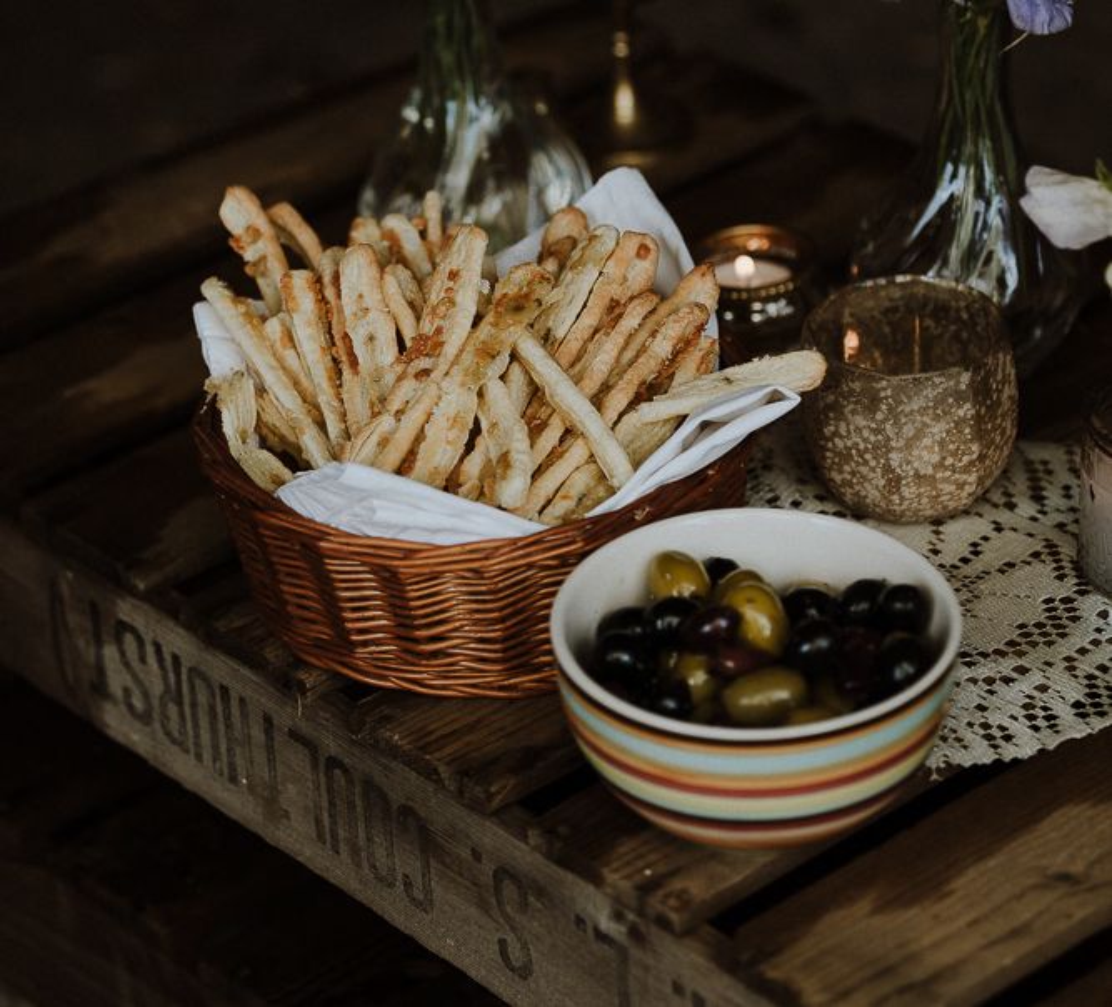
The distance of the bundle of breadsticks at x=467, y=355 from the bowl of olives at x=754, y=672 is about 0.19 metres.
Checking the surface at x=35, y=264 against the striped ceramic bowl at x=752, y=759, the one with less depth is the striped ceramic bowl at x=752, y=759.
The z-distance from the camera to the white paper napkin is 1.16 metres.
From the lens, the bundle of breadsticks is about 1.21 metres away.
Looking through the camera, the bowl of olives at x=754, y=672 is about 1.10 metres away.
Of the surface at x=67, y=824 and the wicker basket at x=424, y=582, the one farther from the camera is the surface at x=67, y=824.
